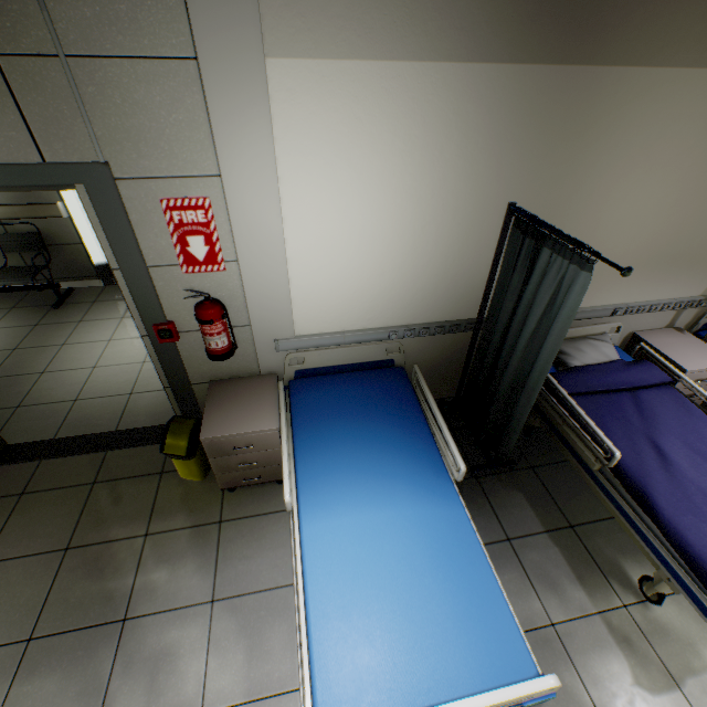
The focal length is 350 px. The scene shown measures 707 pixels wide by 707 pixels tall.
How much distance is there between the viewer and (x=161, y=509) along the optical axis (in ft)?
8.62

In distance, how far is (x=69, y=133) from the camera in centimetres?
169

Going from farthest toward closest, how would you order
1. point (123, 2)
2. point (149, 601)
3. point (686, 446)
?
point (686, 446)
point (149, 601)
point (123, 2)

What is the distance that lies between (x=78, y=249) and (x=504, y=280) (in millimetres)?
5551

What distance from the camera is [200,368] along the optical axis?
2672 millimetres

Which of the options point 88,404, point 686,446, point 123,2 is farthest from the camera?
point 88,404

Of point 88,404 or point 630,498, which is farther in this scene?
point 88,404

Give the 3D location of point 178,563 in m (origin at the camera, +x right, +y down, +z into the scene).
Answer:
(-1.16, 1.39, 2.34)

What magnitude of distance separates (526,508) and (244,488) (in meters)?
2.17

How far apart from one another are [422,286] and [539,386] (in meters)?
1.03

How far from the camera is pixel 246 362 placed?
2723 mm

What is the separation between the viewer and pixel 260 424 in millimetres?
2379

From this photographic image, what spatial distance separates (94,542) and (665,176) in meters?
4.67

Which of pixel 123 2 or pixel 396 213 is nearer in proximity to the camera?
pixel 123 2

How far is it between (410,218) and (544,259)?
0.83m

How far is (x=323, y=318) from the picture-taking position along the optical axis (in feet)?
8.55

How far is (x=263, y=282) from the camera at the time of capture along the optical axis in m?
2.32

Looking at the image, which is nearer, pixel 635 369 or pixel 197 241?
pixel 197 241

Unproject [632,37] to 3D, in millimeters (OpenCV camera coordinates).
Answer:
(1486, -1687, 1884)

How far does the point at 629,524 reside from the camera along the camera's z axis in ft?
7.22

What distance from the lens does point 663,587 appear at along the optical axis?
2.08 m

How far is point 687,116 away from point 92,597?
4.75 metres

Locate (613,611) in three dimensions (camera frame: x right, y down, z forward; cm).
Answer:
(160, 158, 217)
